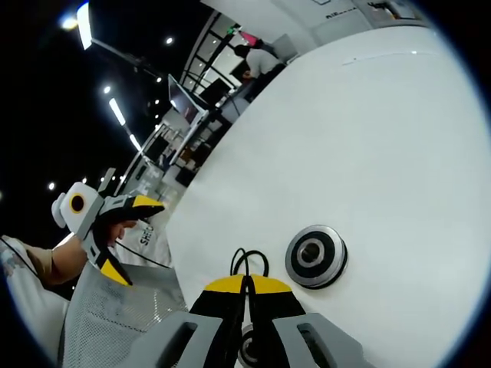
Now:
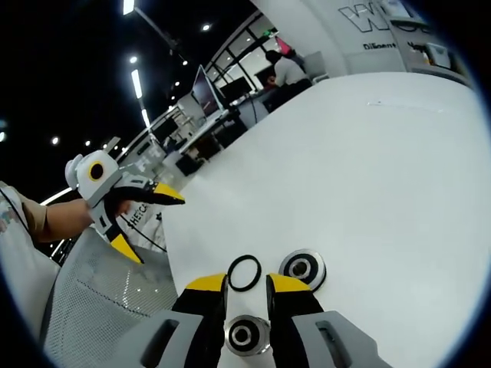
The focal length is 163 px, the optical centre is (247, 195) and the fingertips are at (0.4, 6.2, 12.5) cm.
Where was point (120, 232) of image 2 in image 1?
[109, 257]
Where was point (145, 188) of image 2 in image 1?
[125, 205]
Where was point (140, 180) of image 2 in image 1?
[120, 200]
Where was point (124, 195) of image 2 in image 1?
[111, 219]
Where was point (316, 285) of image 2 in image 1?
[337, 269]
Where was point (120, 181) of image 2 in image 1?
[103, 206]
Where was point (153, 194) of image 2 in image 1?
[133, 209]
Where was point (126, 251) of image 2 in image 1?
[114, 275]
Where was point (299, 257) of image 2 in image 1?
[307, 237]
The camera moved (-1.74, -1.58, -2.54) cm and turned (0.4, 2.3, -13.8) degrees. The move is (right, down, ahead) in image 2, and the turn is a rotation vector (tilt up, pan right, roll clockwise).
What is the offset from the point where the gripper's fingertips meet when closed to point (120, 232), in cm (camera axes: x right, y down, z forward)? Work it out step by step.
Same point in image 1: (109, 257)
Lens distortion: too large to triangulate
Depth by eye ≈ 15.5 cm
Right of the camera ≈ -15.9 cm
Down from the camera ≈ 4.7 cm
Offset = (right, down, depth) − fingertips = (-15.9, 4.7, 15.5) − (0.4, 6.2, 12.5) = (-16.3, -1.5, 3.0) cm
Between the fingers? no
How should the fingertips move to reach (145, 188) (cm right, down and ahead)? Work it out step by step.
Same point in image 1: (125, 205)
Lens distortion: too large to triangulate
Depth by eye ≈ 20.4 cm
Right of the camera ≈ -14.9 cm
Down from the camera ≈ -1.0 cm
Offset = (right, down, depth) − fingertips = (-14.9, -1.0, 20.4) − (0.4, 6.2, 12.5) = (-15.3, -7.2, 7.9) cm
Between the fingers? no
